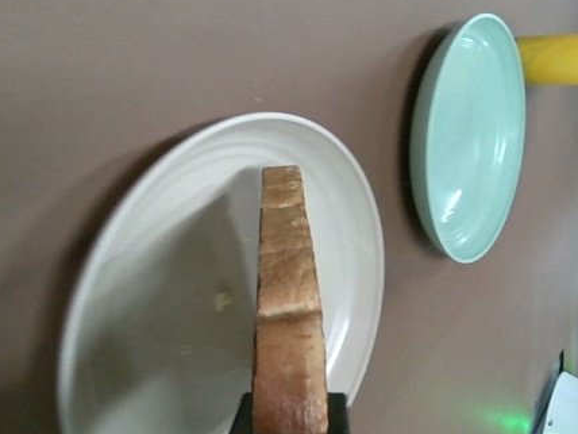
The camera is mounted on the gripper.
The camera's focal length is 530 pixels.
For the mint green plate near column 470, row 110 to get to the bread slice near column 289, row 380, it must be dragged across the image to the left.
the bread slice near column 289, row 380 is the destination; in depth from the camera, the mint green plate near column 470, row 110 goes closer
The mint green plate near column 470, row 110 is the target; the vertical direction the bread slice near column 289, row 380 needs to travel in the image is up.
